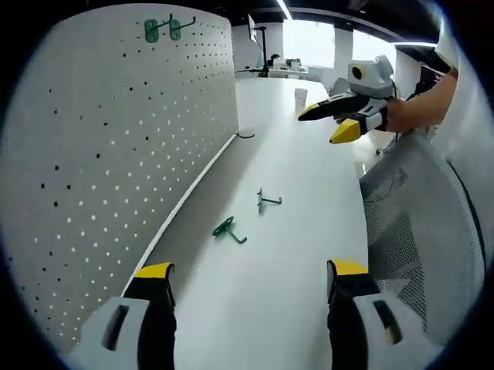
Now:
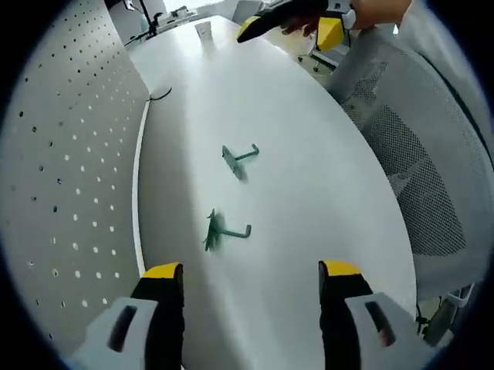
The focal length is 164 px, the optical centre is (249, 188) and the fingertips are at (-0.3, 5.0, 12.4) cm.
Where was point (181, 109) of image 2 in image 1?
[252, 154]
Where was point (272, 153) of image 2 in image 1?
[289, 208]
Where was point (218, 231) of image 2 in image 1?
[227, 229]
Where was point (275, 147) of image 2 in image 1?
[293, 205]
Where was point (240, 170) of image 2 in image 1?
[261, 207]
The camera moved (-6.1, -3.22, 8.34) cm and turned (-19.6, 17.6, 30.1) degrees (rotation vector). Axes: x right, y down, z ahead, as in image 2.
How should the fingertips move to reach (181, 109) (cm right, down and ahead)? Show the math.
In image 1: (252, 154)
Lens distortion: too large to triangulate
Depth by eye ~ 25.4 cm
Right of the camera ~ -12.3 cm
Down from the camera ~ -14.2 cm
Offset = (right, down, depth) - fingertips = (-12.3, -14.2, 25.4) - (-0.3, 5.0, 12.4) = (-12.0, -19.2, 13.0) cm
Is that point where the fingertips would close? no
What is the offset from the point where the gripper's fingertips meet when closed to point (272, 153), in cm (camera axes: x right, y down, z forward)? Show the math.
In image 1: (289, 208)
Lens distortion: small
Corrected for the turn = (289, 208) rotated by (19.6, -17.6, -30.1) degrees = (230, 144)
Shift in x = 230 - 272 = -42 px
Pixels from centre = 230 - 249 = -19 px
Depth = (focal length * move right - pixels from centre * move ahead) / shift = (164 * (-6.1) - (-19) * 8.34) / (-42) = (-1000.4 - (-158.46)) / (-42) = -841.94 / (-42) = 20.0 cm
Right of the camera = (x - centre x) * depth / focal length = (272 - 249) * 20.0 / 164 = 2.8 cm
Down from the camera = (y - centre y) * depth / focal length = (153 - 188) * 20.0 / 164 = -4.3 cm
Offset = (right, down, depth) - fingertips = (2.8, -4.3, 20.0) - (-0.3, 5.0, 12.4) = (3.1, -9.3, 7.6) cm
Is that point where the fingertips would close? no
